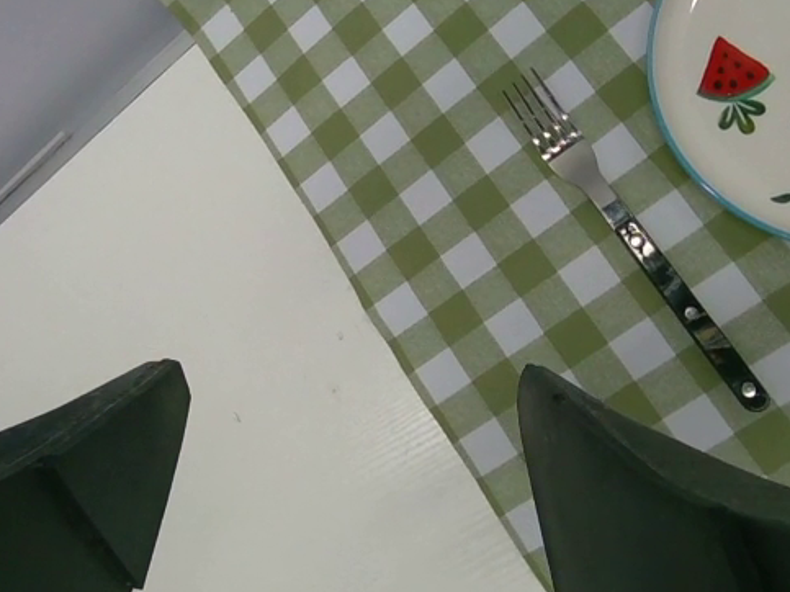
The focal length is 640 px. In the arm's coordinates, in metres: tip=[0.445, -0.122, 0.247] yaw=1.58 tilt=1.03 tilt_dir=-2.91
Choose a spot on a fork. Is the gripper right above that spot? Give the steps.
Fork: pixel (563, 148)
Going straight down, the gripper lands at: (506, 367)
Offset right in the picture ~ 0.034 m
Offset up in the picture ~ 0.124 m
Picture right, in the arm's axes = (cos(yaw), sin(yaw)) = (cos(1.58), sin(1.58)) = (-0.009, 1.000)
Picture up, in the arm's axes = (-sin(yaw), cos(yaw)) = (-1.000, -0.009)
Move = offset right * picture right + offset up * picture up = 0.034 * (-0.009, 1.000) + 0.124 * (-1.000, -0.009) = (-0.124, 0.033) m
Goal = tip + move = (0.445, -0.122) + (-0.124, 0.033) = (0.321, -0.089) m
Length of the move = sqrt((-0.124)**2 + 0.033**2) = 0.128 m
Lined up (within 0.02 m)? 0.128 >= 0.02, so no
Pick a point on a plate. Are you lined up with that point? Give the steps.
Plate: pixel (766, 38)
Going straight down, the gripper lands at: (506, 367)
Offset right in the picture ~ 0.137 m
Offset up in the picture ~ 0.169 m
Picture right, in the arm's axes = (cos(yaw), sin(yaw)) = (cos(1.58), sin(1.58)) = (-0.009, 1.000)
Picture up, in the arm's axes = (-sin(yaw), cos(yaw)) = (-1.000, -0.009)
Move = offset right * picture right + offset up * picture up = 0.137 * (-0.009, 1.000) + 0.169 * (-1.000, -0.009) = (-0.170, 0.135) m
Goal = tip + move = (0.445, -0.122) + (-0.170, 0.135) = (0.275, 0.013) m
Length of the move = sqrt((-0.170)**2 + 0.135**2) = 0.217 m
Lined up (within 0.02 m)? 0.217 >= 0.02, so no
